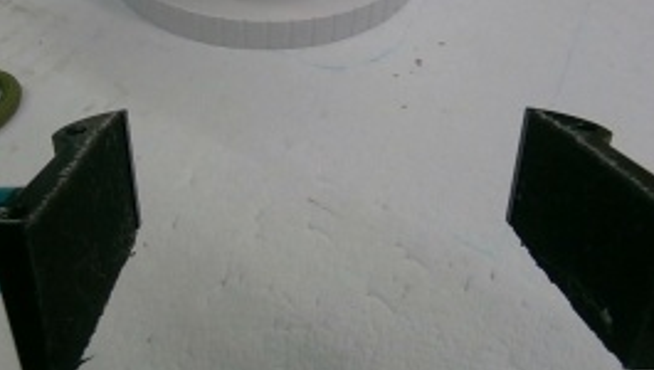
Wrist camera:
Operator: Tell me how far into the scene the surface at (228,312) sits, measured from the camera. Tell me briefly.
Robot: The depth at the surface at (228,312) is 0.162 meters.
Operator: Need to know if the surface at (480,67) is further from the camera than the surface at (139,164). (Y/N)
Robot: Y
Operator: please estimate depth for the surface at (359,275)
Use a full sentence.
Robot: Relative to the camera, the surface at (359,275) sits at a depth of 0.175 meters.
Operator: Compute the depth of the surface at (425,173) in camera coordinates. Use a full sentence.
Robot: Relative to the camera, the surface at (425,173) sits at a depth of 0.202 meters.
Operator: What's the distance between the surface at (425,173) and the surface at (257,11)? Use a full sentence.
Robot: The distance of the surface at (425,173) from the surface at (257,11) is about 0.102 meters.
